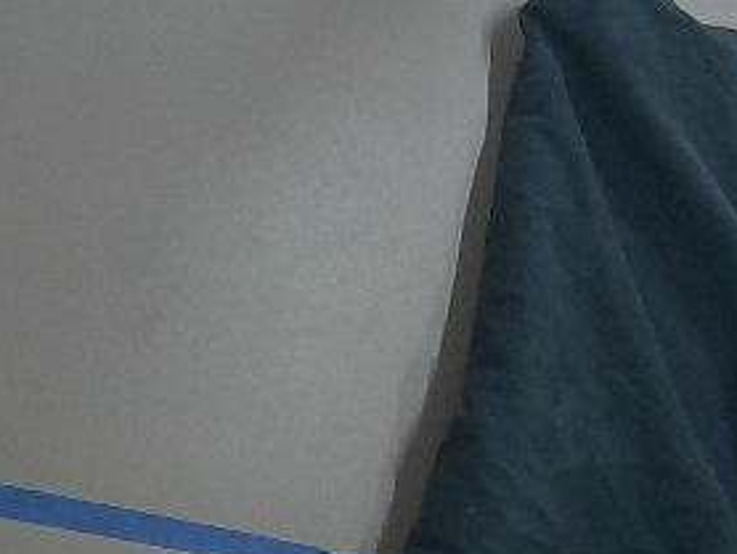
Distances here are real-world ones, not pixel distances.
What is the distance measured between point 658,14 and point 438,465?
0.753 ft

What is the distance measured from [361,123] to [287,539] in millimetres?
165

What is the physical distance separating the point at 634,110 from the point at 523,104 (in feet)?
0.155

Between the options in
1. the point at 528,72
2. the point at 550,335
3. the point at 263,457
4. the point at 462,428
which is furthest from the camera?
the point at 528,72

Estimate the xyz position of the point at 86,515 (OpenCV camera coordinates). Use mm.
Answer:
(-88, 74, 379)

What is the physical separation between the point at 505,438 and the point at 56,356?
0.525 ft

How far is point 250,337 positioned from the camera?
0.428 metres

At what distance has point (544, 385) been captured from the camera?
0.461m

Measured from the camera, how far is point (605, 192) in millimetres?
512

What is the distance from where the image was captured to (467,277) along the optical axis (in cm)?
48.3

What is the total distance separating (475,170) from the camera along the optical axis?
0.502 metres

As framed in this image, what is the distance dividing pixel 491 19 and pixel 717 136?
10.8 centimetres

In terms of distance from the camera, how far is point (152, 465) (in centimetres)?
39.5

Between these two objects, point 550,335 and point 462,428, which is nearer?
point 462,428

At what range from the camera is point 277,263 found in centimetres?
44.3

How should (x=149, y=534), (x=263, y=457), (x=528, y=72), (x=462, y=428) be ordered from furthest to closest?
(x=528, y=72), (x=462, y=428), (x=263, y=457), (x=149, y=534)

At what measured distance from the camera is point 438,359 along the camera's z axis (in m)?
0.464

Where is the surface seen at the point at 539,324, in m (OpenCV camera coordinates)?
(0.065, 0.018, 0.469)

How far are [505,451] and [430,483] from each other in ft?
0.099

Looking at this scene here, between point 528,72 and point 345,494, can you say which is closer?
point 345,494

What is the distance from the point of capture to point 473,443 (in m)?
0.438

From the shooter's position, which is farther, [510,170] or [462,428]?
[510,170]

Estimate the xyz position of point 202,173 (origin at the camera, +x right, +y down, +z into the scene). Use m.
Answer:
(-0.058, -0.036, 0.440)
